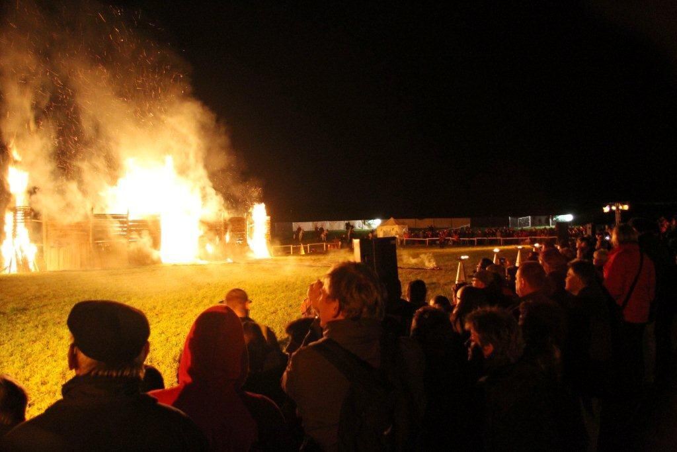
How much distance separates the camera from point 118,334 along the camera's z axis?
177 centimetres

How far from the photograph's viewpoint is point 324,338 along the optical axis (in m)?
2.36

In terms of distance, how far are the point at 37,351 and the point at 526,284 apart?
7.49 m

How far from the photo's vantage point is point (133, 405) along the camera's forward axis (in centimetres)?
173

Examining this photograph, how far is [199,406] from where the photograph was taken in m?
2.28

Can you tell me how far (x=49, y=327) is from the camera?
30.0 ft

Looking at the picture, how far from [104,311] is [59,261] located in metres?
21.3

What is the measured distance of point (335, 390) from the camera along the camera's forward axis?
223 cm

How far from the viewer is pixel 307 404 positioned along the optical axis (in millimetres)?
2285

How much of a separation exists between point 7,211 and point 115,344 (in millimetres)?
23208

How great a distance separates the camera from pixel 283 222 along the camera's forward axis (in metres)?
64.9

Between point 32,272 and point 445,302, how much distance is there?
17351 millimetres

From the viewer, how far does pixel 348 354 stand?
7.49ft

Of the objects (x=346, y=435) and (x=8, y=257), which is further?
(x=8, y=257)

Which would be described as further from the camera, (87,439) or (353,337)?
(353,337)

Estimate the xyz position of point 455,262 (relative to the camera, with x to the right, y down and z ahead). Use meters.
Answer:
(5.06, 1.58, 20.77)

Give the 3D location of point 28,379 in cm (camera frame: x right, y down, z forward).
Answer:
(-421, 208, 651)

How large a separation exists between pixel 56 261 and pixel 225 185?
1695cm

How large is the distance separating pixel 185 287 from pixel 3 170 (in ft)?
56.5

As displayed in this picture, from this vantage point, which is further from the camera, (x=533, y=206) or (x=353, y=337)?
(x=533, y=206)

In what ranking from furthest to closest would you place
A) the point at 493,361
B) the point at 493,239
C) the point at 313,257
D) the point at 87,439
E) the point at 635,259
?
the point at 493,239, the point at 313,257, the point at 635,259, the point at 493,361, the point at 87,439

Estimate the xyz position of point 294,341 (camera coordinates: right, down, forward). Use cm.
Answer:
(-42, 110, 457)

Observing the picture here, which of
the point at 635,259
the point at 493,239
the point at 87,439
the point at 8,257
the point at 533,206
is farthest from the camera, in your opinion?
the point at 533,206
